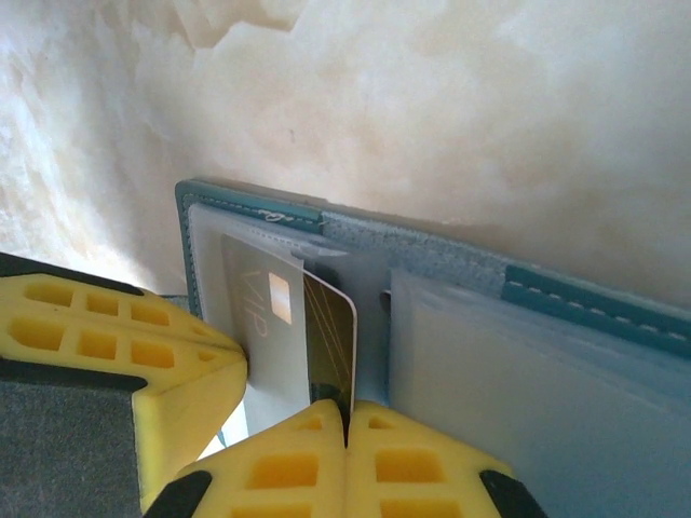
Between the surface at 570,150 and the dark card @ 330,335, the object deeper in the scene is the dark card @ 330,335.
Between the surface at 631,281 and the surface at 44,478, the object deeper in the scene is the surface at 44,478.
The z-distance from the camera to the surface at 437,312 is 7.9 centimeters.
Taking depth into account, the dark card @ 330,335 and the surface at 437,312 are 2.4 centimeters apart.
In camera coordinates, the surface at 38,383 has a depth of 7.6 centimeters.
